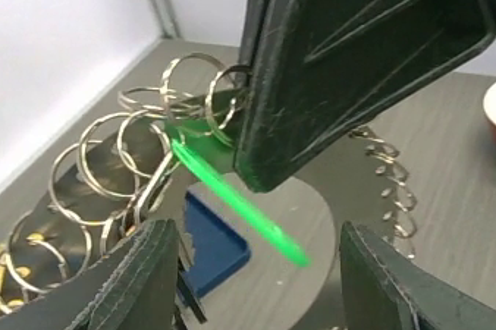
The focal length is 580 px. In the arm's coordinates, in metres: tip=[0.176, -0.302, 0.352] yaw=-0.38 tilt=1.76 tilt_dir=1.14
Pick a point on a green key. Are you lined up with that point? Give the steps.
Green key: at (228, 188)
Going straight down, the gripper lands: below the image
Offset right in the image ≈ -0.007 m
Offset up in the image ≈ 0.011 m
Image right, in the arm's axes = (cos(yaw), sin(yaw)) = (cos(-0.38), sin(-0.38)) = (0.929, -0.371)
Image up, in the arm's axes = (-sin(yaw), cos(yaw)) = (0.371, 0.929)
Move = offset right × image right + offset up × image up = -0.007 × (0.929, -0.371) + 0.011 × (0.371, 0.929) = (-0.002, 0.013) m
New position = tip + move = (0.176, -0.302) + (-0.002, 0.013) = (0.174, -0.289) m
Distance to move = √((-0.002)² + 0.013²) = 0.013 m
Lined up (within 0.02 m)? 0.013 < 0.02, so yes
